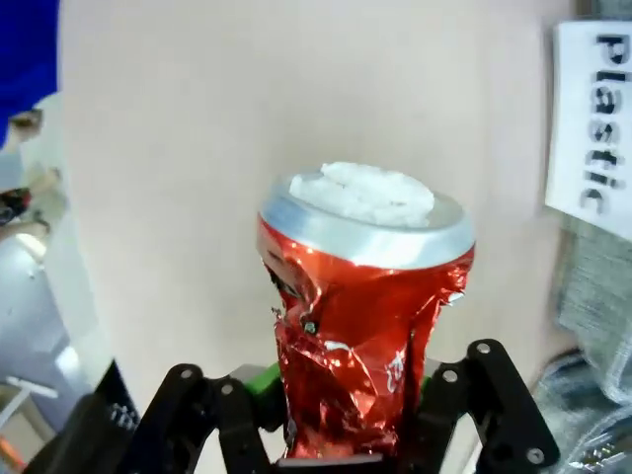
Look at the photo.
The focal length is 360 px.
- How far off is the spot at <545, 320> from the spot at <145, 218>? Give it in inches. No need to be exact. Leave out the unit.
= 11
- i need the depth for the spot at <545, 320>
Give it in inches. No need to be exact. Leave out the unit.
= 9
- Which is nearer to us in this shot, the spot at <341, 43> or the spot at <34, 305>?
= spot at <341, 43>
